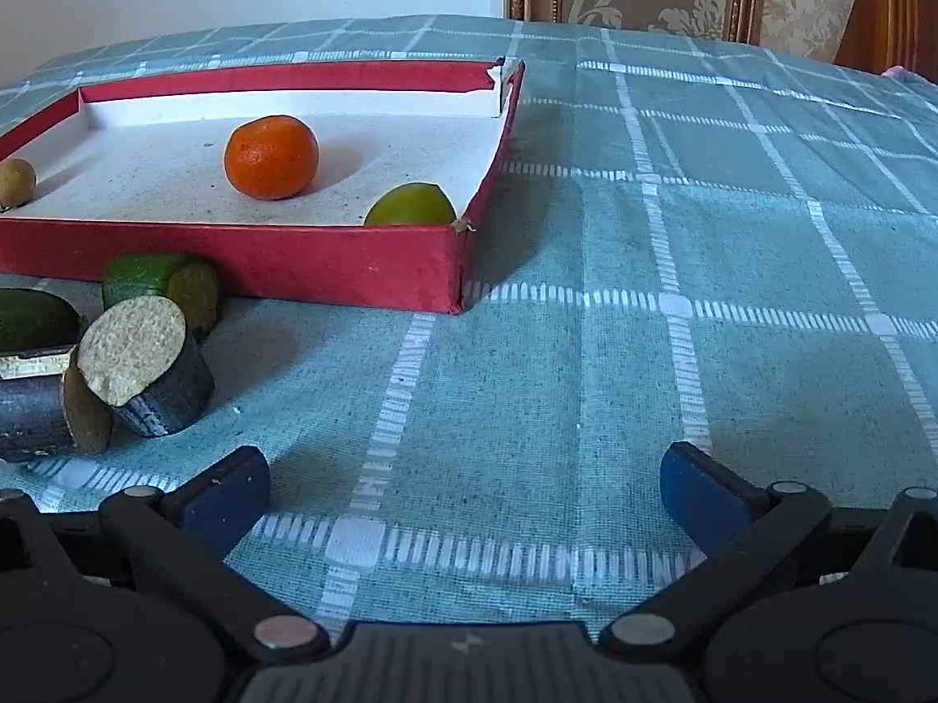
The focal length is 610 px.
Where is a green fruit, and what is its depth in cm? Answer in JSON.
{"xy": [410, 204], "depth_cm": 20.9}
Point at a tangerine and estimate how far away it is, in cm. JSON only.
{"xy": [270, 156], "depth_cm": 26.2}
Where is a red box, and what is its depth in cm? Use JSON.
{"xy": [126, 156], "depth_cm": 33.0}
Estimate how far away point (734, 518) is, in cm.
9.5
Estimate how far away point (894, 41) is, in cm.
76.7
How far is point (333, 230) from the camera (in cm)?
19.0
